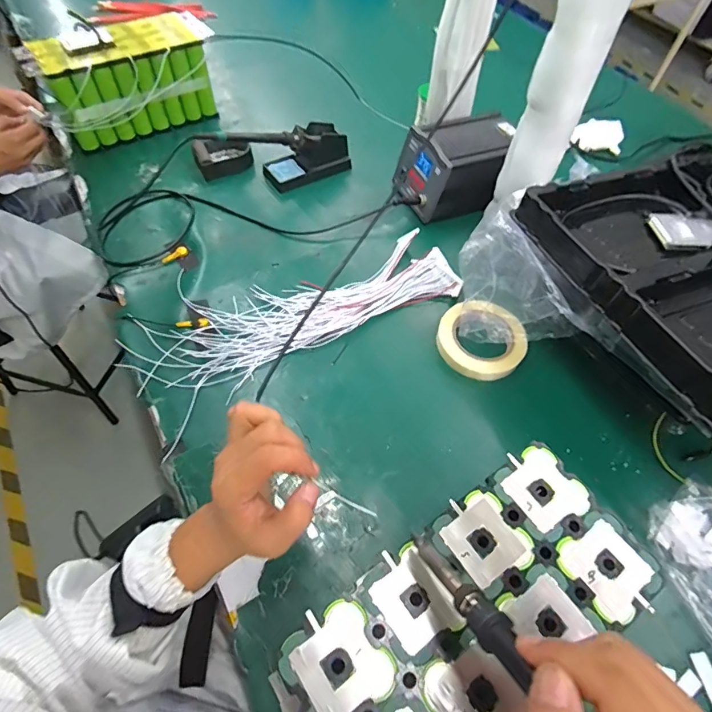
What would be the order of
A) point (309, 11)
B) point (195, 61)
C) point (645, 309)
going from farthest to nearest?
point (309, 11), point (195, 61), point (645, 309)

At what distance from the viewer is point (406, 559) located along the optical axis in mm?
342

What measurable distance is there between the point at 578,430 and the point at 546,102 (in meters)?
0.41

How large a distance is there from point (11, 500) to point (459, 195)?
1.34 metres

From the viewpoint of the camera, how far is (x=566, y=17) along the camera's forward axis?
495 mm

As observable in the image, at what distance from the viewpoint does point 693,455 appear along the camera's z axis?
21.03 inches

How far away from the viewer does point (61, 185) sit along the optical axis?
1035 mm

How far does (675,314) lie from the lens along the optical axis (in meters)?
0.48

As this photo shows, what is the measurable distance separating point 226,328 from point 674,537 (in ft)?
1.92

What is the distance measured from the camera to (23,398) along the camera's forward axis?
1.26 meters

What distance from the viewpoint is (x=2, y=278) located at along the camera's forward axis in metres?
0.84

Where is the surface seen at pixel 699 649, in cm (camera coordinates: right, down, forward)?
(33.1, 28.3, 43.2)

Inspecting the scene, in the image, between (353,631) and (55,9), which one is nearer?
(353,631)

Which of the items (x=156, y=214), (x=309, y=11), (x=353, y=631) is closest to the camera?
(x=353, y=631)

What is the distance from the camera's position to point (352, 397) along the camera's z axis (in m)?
0.57

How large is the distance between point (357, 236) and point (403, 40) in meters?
1.07

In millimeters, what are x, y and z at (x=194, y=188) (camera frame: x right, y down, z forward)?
(-284, -294, 786)

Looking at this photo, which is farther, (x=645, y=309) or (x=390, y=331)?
(x=390, y=331)

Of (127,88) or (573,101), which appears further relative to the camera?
(127,88)

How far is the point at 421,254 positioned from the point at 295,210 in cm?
25.8

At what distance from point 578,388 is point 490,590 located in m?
0.34

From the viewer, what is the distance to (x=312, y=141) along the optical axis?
30.52 inches

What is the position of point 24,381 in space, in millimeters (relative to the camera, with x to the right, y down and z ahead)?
(-923, 71, 1246)
